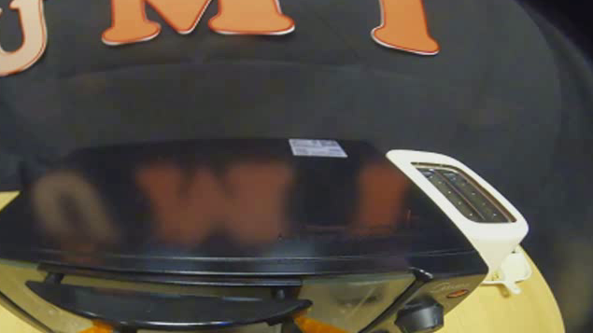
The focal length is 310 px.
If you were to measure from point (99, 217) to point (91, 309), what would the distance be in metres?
0.089

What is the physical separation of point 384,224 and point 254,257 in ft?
0.290

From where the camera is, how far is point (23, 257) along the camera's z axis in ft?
0.386

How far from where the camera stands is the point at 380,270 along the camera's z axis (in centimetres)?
14.7

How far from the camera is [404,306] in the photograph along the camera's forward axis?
0.534 feet

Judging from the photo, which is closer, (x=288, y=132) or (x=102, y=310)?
(x=102, y=310)

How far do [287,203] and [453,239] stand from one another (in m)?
0.117

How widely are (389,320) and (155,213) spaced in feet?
0.578

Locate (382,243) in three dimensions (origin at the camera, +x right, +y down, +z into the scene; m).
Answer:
(0.052, 0.048, 0.167)

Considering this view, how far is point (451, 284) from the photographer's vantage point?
6.06 inches

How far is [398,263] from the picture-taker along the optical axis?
153mm

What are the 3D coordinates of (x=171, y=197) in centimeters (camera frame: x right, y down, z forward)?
(-8.4, 2.3, 19.4)

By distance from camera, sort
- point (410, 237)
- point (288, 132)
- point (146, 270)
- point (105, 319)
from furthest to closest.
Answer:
point (288, 132)
point (410, 237)
point (146, 270)
point (105, 319)

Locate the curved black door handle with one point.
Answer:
(167,307)

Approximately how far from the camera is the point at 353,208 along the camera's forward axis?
0.657 feet

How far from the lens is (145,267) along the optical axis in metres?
0.130

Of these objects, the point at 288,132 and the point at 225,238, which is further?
the point at 288,132

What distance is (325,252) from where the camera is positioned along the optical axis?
15.6 centimetres
